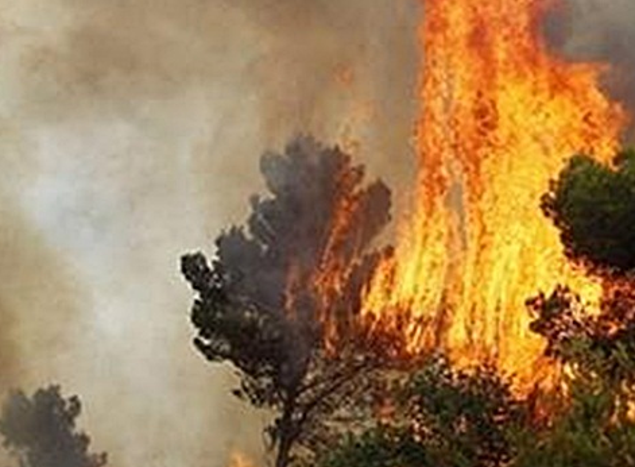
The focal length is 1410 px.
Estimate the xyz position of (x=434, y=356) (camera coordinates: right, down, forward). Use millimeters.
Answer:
(2684, 2849, 32927)

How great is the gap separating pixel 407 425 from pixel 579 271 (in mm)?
6110

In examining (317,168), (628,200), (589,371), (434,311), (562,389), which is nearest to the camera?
(589,371)

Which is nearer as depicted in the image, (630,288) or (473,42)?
(630,288)

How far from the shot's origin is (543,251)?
3386 centimetres

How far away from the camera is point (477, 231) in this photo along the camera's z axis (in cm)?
3680

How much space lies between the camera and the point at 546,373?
29.9 metres

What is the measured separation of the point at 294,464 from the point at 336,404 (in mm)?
5715

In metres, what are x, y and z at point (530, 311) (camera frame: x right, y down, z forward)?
(4.67, 1.72, 31.73)

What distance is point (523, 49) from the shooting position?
39.6m

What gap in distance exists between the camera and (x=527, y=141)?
37395mm

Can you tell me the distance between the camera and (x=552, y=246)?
33.8 m

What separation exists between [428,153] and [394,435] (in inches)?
513

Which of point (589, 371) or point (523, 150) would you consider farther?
point (523, 150)

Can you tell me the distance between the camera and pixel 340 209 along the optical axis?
152 feet

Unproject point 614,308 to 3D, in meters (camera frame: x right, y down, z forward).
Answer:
(6.00, 1.53, 29.42)

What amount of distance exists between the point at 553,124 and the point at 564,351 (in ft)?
41.6

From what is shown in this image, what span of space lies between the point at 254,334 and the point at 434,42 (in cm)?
1085

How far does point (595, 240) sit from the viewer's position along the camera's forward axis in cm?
2872

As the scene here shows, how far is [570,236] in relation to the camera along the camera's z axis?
29.2 meters

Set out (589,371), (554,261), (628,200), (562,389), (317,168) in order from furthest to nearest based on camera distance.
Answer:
(317,168) → (554,261) → (628,200) → (562,389) → (589,371)

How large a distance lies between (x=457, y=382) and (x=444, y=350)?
6.26 metres

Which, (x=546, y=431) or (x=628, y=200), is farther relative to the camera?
(x=628, y=200)
